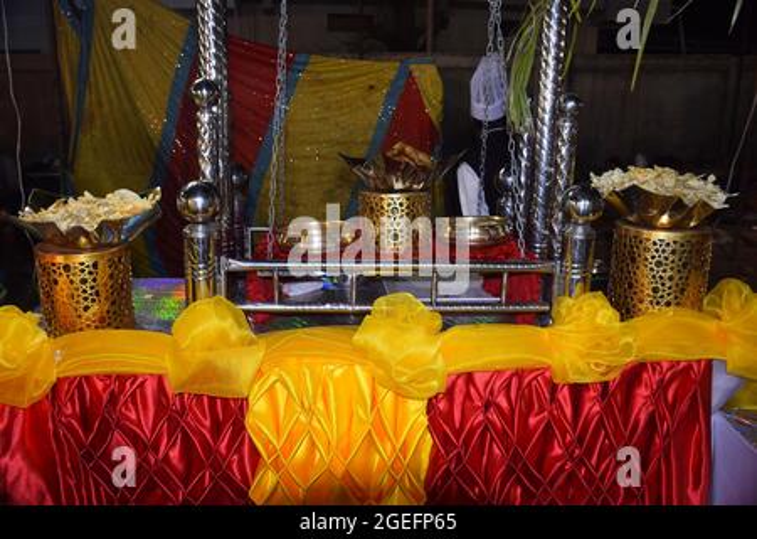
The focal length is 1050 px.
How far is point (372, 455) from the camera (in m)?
1.809
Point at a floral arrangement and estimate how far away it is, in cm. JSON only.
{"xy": [661, 196], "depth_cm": 196.0}
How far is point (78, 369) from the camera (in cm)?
176.9
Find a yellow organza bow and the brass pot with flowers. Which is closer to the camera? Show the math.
Yellow organza bow: at (404, 346), depth ~ 174.7 cm
Brass pot with flowers: at (660, 236), depth ~ 195.8 cm
Comparison: 174.7 < 195.8
Closer to the camera: yellow organza bow
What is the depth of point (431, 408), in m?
1.818
